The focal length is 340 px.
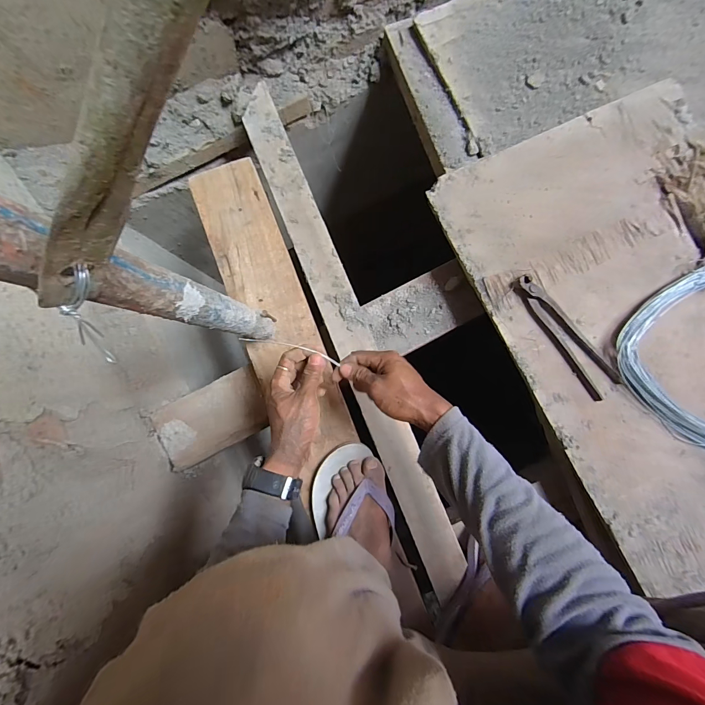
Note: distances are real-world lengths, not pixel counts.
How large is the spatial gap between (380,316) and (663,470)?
0.493 meters

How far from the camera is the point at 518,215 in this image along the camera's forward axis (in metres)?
0.551

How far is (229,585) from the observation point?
0.500 ft

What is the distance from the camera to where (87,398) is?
49.1cm

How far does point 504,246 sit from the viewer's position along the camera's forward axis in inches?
21.63

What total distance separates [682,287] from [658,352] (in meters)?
0.102

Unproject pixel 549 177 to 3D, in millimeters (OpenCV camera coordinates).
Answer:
(328, -291, 559)

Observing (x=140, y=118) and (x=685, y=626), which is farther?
(x=685, y=626)

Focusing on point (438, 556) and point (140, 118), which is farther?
point (438, 556)

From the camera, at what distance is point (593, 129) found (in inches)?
21.89

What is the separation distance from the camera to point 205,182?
57.2 centimetres

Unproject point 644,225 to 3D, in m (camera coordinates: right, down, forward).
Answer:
(0.470, -0.205, 0.539)

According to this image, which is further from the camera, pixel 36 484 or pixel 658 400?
pixel 658 400

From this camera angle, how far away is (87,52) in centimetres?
48.8

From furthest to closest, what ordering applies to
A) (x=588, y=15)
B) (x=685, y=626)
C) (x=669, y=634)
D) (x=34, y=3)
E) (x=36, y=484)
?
(x=588, y=15), (x=34, y=3), (x=36, y=484), (x=685, y=626), (x=669, y=634)

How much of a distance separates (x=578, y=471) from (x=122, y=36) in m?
0.633

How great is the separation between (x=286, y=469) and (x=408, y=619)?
12.23 inches

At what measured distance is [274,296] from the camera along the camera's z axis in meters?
0.557

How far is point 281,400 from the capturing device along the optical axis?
0.400 meters

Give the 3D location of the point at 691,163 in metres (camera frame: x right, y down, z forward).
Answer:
(0.544, -0.304, 0.534)

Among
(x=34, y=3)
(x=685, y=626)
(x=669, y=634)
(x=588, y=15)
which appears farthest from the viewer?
(x=588, y=15)

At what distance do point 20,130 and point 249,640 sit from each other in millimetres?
805

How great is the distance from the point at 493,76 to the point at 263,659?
816 millimetres
